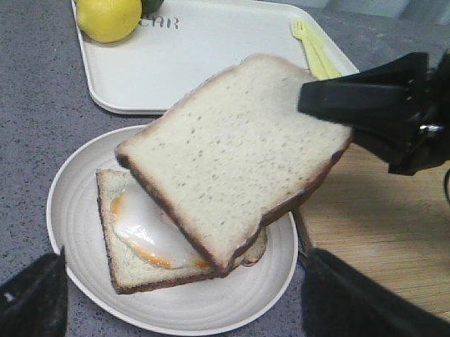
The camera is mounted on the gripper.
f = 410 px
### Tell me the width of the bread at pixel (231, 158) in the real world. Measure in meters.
Close to 0.124 m.

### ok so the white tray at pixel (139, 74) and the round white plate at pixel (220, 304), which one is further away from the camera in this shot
The more distant is the white tray.

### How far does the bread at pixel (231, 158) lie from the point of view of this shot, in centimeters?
Depth: 27.8 cm.

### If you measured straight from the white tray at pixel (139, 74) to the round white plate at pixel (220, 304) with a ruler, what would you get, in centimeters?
Best guess: 28.7 cm.

